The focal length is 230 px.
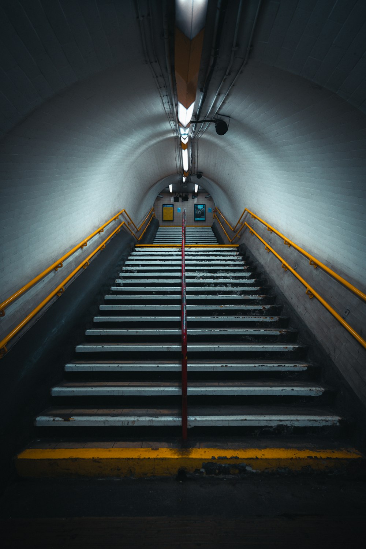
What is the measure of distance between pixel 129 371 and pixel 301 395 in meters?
1.86

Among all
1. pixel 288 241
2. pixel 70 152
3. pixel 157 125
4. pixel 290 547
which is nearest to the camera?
pixel 290 547

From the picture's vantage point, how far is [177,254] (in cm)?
560

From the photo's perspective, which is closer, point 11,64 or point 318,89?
point 11,64

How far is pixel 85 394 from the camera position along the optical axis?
2.36 meters

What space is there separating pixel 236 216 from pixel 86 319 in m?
5.92

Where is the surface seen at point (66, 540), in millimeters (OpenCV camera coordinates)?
(-735, 1679, 1448)

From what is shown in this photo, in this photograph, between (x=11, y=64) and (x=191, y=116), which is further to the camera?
(x=191, y=116)

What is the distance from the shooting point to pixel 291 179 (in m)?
3.38

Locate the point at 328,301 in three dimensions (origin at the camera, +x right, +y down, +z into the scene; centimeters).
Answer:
(175, 32, 275)

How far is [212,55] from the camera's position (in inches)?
95.1

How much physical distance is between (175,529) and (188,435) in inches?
25.9

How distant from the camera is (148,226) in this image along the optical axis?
9.88 metres

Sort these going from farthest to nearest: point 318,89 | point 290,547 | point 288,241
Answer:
point 288,241 → point 318,89 → point 290,547

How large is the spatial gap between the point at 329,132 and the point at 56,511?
3.89 metres

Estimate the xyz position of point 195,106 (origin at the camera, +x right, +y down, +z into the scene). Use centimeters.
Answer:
(20, -277, 378)

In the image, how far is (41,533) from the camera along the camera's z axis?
1.49 m

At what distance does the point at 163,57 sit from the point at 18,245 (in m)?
2.54

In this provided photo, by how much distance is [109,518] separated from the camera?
61.5 inches

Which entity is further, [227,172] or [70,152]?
[227,172]

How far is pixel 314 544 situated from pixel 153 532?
1.01 m

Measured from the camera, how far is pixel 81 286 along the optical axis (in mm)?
3402

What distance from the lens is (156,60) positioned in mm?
2473
